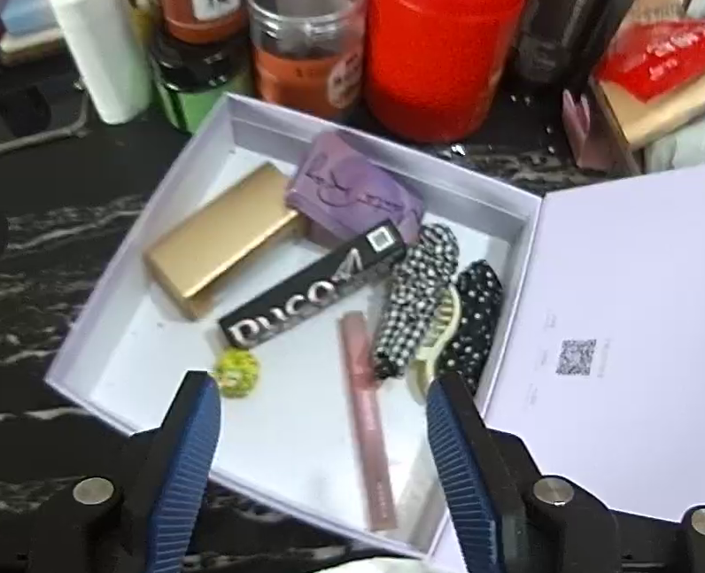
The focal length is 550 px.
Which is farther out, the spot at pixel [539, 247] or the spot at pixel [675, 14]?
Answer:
The spot at pixel [675, 14]
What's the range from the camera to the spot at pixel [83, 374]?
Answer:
0.296 meters
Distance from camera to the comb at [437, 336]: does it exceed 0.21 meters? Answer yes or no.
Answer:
Yes
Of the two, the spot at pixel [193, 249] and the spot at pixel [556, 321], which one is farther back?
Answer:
The spot at pixel [193, 249]
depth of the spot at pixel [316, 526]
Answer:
0.295 meters
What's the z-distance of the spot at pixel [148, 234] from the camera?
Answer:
0.317 meters
